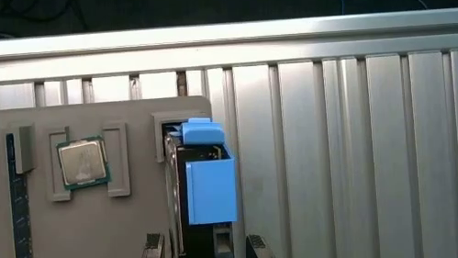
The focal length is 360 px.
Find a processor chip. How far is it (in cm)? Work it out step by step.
Position in the image: (83, 161)
Edges: (59, 168), (106, 158)
Size in the image = sqrt((106 - 59)^2 + (168 - 158)^2) = 48 px
True size ≈ 3.7 cm
Depth = focal length * true size / size in the image = 360 * 3.7 / 48 = 27.8 cm
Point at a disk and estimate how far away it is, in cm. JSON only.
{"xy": [206, 182], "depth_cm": 15.0}
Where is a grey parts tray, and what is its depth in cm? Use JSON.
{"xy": [120, 241], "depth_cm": 29.9}
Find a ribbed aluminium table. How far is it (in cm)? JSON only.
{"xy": [348, 159], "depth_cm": 31.7}
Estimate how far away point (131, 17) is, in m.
1.12
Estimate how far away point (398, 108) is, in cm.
32.0
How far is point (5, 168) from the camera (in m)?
0.27
